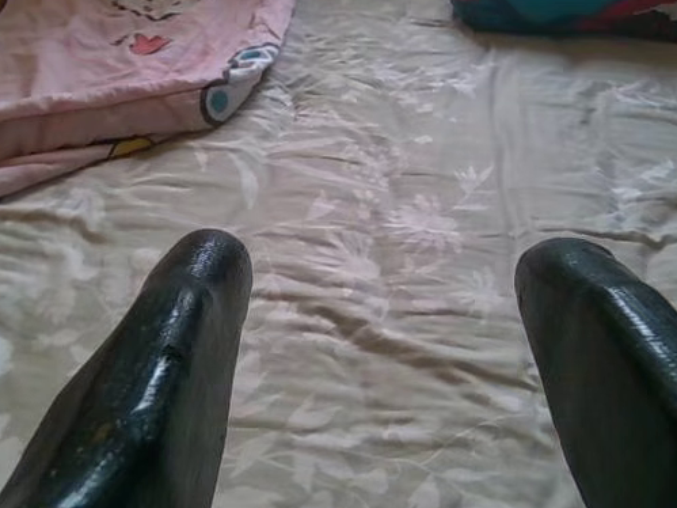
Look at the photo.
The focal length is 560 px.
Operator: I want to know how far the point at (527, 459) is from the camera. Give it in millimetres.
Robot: 404 millimetres
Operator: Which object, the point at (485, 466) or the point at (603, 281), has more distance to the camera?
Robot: the point at (485, 466)
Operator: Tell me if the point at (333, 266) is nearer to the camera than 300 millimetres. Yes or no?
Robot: no
